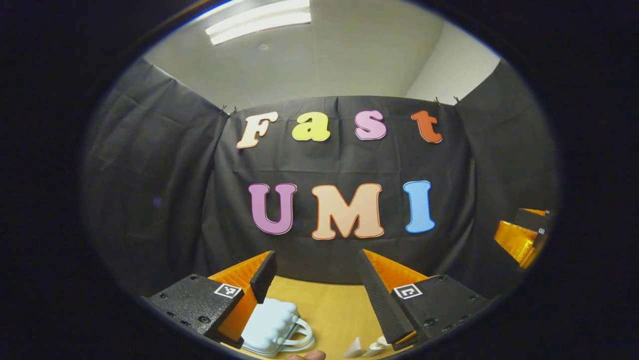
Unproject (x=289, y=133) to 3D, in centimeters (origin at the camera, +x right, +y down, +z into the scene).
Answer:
(-18.1, -34.6, 93.6)

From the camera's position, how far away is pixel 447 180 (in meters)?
0.66

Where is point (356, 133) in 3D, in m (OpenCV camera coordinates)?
(0.215, -0.318, 0.855)

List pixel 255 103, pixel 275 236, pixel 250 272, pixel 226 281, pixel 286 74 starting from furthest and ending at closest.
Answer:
1. pixel 255 103
2. pixel 286 74
3. pixel 275 236
4. pixel 250 272
5. pixel 226 281

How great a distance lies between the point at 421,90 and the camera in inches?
56.58

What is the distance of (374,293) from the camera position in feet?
0.27

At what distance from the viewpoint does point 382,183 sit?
2.452 feet

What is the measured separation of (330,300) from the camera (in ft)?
1.72

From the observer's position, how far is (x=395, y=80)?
1.63 meters

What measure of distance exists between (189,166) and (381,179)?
3.863 ft

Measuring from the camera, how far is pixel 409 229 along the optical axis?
661 mm

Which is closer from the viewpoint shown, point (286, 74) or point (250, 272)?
point (250, 272)

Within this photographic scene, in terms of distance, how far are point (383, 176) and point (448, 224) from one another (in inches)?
18.69

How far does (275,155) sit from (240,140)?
0.37 m

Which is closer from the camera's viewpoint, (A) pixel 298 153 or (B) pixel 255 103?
(A) pixel 298 153

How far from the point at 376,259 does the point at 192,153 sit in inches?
46.91

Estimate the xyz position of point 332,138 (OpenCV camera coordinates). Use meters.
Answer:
(0.078, -0.287, 0.869)

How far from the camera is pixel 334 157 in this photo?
834 millimetres

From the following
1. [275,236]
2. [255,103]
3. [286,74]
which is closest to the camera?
[275,236]

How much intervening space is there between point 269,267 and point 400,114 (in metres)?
1.08

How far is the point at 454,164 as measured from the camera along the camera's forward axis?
2.155 feet

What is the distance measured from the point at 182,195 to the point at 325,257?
953mm

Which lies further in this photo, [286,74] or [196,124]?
[286,74]
